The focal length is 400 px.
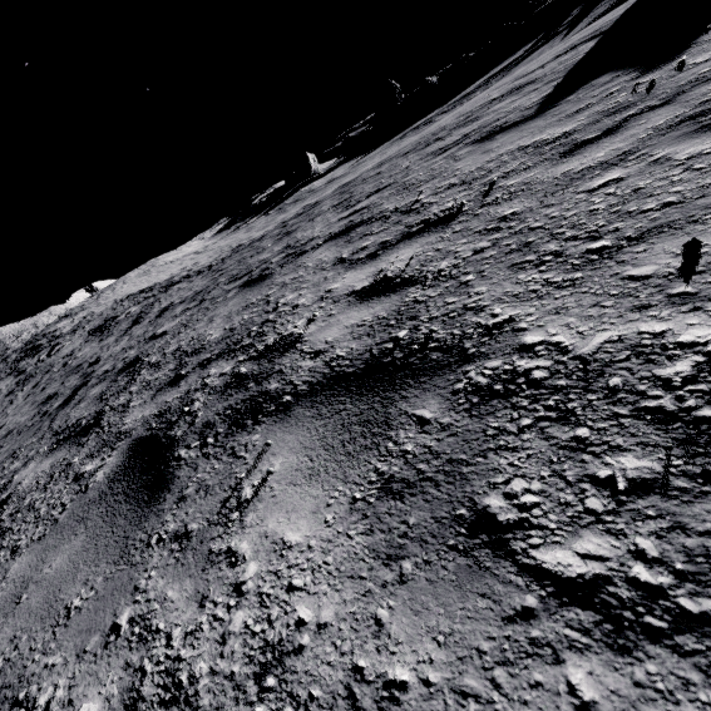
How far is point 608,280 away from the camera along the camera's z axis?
1.57m

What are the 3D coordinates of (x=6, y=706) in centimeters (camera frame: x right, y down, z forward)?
(-123, 123, 136)

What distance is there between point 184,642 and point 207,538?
1.29 ft

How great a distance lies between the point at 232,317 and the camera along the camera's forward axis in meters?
4.84

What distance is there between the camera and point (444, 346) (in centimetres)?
178

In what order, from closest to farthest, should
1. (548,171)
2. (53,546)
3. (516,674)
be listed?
(516,674), (53,546), (548,171)

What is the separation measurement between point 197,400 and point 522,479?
8.28ft

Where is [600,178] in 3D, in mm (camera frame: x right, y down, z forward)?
(1458, -1055, 2454)

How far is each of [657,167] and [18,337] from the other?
182 ft

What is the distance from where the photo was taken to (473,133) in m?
6.50

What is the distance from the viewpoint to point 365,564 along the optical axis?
1.08 m

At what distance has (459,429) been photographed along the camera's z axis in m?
1.32

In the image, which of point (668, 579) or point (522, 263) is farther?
point (522, 263)

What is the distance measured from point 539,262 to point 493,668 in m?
1.72

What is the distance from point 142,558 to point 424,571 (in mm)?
1305

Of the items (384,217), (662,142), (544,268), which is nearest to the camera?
(544,268)

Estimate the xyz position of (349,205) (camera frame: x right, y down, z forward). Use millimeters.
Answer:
(-128, -2953, 7944)

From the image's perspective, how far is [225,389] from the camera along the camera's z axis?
285 centimetres

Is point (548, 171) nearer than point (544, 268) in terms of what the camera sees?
No

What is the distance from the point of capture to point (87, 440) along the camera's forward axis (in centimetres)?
387

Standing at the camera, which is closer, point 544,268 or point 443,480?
point 443,480

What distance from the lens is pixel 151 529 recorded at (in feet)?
5.93

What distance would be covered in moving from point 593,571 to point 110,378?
7.07m
